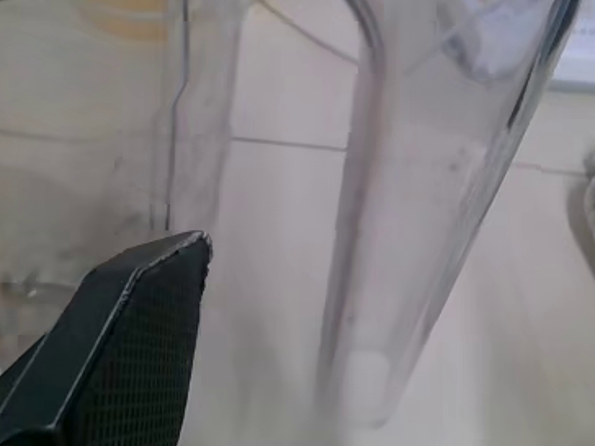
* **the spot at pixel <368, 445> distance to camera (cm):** 19.4
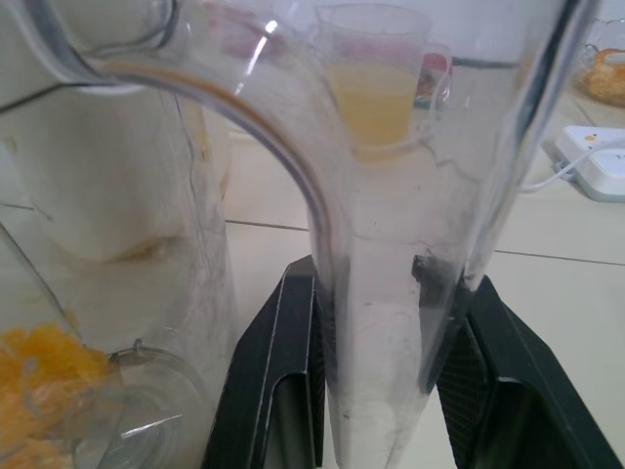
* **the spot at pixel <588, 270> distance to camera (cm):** 24.9
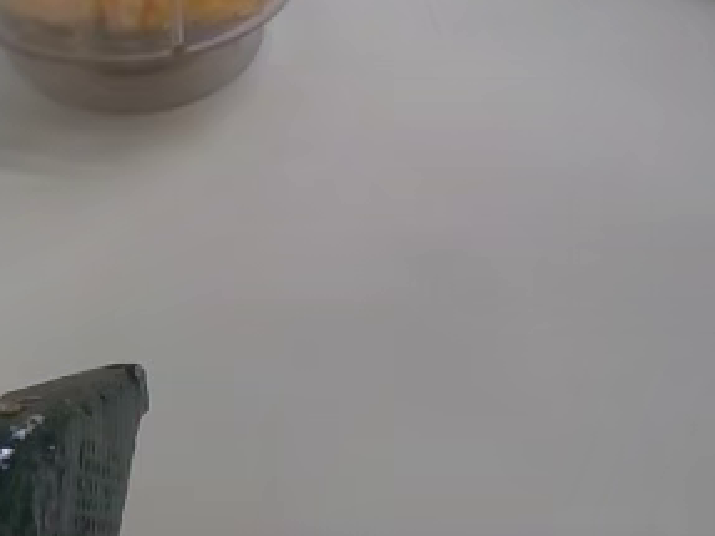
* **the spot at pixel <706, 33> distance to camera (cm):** 30.9
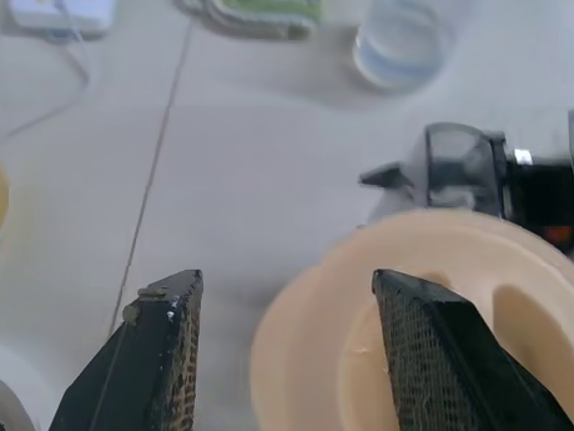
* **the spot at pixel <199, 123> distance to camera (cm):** 42.3
